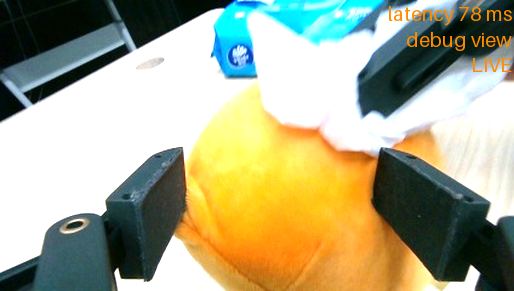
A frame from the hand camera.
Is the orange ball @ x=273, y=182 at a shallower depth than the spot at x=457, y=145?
Yep.

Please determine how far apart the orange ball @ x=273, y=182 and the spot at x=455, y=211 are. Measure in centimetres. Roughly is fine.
Around 5 cm.

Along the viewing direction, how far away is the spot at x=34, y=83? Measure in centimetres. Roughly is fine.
Around 158 cm.

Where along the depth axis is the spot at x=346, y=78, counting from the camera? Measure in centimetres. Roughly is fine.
Around 8 cm.

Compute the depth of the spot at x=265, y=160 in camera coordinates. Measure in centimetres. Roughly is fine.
Around 9 cm.

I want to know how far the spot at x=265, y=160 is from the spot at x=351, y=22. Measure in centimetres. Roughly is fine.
Around 24 cm.

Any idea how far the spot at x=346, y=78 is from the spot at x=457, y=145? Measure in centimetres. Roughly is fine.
Around 18 cm.

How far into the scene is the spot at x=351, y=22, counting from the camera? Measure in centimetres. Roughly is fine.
Around 27 cm.

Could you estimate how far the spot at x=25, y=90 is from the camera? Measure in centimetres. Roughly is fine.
Around 156 cm.

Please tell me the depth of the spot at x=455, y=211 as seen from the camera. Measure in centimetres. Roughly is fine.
Around 6 cm.

